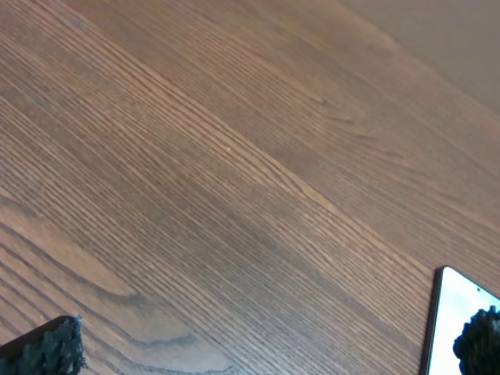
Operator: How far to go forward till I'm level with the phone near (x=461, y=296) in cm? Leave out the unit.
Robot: 17.3
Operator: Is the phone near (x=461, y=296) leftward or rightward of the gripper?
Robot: right
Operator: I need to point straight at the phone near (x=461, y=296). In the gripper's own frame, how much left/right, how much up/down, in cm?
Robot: right: 16.7 and down: 13.0
